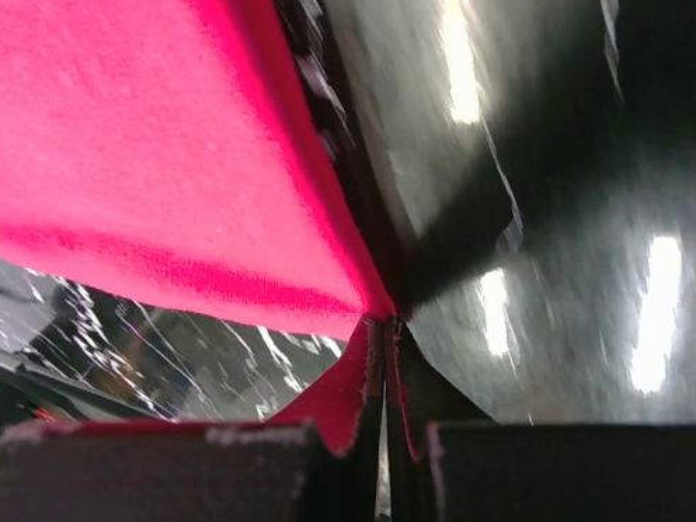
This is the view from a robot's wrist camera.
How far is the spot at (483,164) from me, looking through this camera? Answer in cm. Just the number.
10.7
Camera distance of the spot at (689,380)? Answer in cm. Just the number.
12.0
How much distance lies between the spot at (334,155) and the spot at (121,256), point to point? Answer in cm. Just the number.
11.1
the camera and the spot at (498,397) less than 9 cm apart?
nope
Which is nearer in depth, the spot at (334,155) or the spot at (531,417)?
spot at (334,155)
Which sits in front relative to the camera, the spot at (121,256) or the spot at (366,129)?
spot at (366,129)
